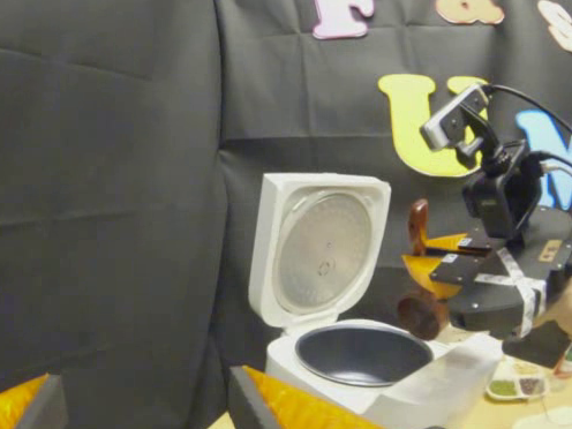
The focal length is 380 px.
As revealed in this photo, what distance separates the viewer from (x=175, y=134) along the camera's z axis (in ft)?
3.265

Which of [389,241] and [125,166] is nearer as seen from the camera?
[125,166]

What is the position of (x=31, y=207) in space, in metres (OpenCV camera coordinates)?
(-0.501, -0.019, 0.604)

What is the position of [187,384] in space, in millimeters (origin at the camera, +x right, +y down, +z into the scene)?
(-288, 663, 1108)

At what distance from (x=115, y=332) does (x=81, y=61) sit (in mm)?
782

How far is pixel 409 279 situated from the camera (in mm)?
1052

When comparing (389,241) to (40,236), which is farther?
(389,241)

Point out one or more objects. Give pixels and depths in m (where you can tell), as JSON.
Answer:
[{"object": "small divided tray", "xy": [513, 388]}, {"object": "white rice cooker", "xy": [375, 381]}, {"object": "brown wooden spoon", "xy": [418, 314], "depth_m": 0.317}]

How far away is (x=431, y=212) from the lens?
102.7 cm

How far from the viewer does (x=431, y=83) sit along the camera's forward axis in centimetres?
99.6

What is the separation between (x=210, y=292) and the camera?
1.173 m

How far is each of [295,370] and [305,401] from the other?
40.1 cm

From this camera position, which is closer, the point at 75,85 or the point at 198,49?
the point at 75,85

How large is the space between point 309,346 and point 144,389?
26.47 inches

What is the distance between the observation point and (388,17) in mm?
1027

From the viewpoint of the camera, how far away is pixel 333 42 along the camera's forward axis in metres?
1.079

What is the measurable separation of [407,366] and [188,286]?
0.746m

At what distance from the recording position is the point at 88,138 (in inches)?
28.58
